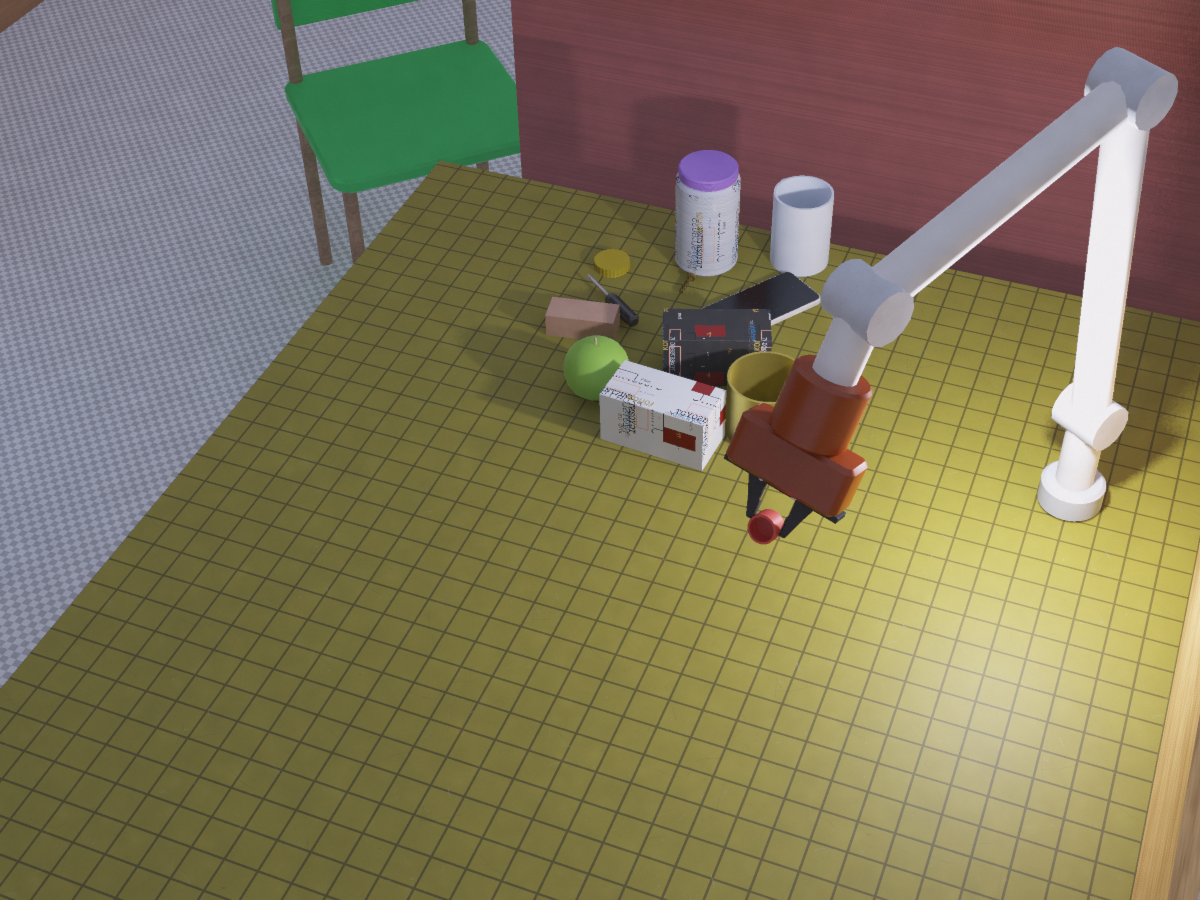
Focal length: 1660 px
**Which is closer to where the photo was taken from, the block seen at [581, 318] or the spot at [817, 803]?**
The spot at [817, 803].

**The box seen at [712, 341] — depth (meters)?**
1.95m.

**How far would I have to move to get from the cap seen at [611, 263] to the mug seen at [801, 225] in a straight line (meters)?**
0.25m.

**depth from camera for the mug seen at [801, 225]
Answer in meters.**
2.10m.

